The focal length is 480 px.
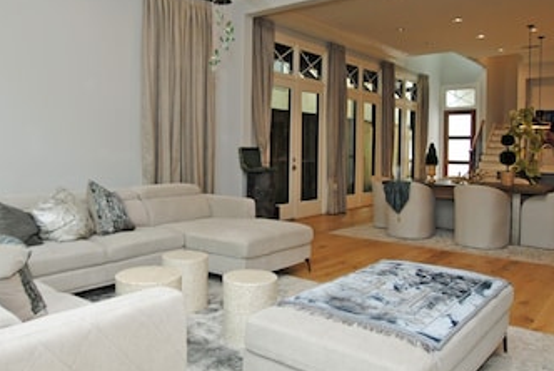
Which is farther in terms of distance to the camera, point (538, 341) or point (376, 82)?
point (376, 82)

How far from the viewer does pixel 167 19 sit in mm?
5402

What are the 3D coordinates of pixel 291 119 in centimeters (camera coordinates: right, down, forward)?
(20, -106, 758)

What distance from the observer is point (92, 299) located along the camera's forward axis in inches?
143

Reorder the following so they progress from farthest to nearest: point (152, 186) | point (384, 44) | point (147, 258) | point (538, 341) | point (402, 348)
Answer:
point (384, 44) → point (152, 186) → point (147, 258) → point (538, 341) → point (402, 348)

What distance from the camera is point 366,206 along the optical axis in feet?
31.3

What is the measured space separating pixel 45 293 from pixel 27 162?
91.2 inches

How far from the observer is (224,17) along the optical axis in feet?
20.1

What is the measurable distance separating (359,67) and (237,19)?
12.3 feet

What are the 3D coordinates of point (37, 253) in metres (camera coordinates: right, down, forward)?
(-1.70, 0.47, 3.27)

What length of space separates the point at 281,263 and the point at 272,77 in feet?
11.5

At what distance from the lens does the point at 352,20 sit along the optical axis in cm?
737

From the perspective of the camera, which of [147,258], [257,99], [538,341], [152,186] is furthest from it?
[257,99]

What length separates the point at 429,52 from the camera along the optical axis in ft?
32.2

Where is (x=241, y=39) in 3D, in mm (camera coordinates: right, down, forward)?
(-492, -1939, 6180)

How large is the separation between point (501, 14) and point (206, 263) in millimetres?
5845

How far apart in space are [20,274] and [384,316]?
1.56 m

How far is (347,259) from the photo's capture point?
5.22m

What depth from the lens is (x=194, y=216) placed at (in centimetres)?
491

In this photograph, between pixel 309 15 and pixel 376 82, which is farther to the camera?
pixel 376 82

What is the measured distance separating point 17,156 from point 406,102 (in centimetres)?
904

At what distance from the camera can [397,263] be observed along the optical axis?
10.2 ft
